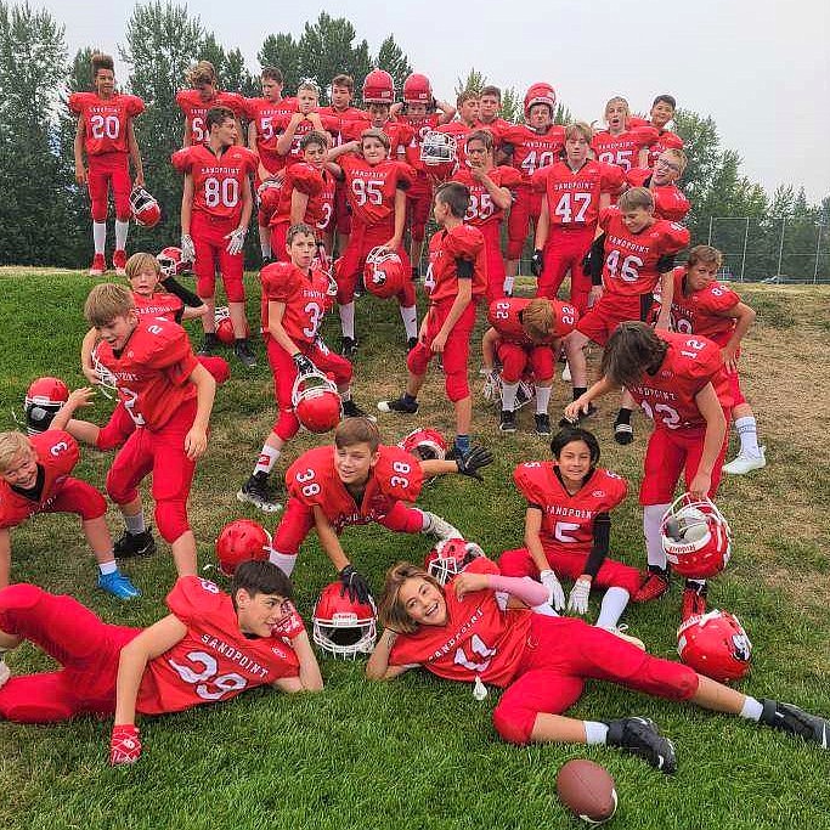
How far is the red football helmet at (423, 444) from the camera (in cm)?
527.0
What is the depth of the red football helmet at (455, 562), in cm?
407.4
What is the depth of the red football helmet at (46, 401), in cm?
473.4
